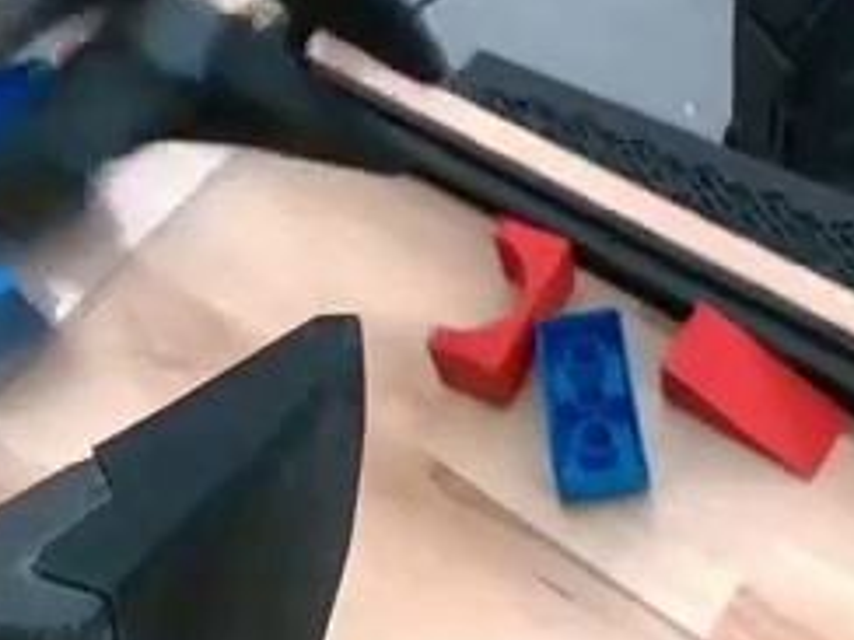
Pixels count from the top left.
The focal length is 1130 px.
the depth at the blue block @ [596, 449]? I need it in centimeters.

39.0

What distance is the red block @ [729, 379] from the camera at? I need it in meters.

0.396

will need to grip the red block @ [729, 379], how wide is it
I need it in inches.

1.3

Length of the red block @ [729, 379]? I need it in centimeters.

6.7

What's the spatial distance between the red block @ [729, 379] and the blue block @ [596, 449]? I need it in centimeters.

5.2

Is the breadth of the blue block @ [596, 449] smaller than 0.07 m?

Yes

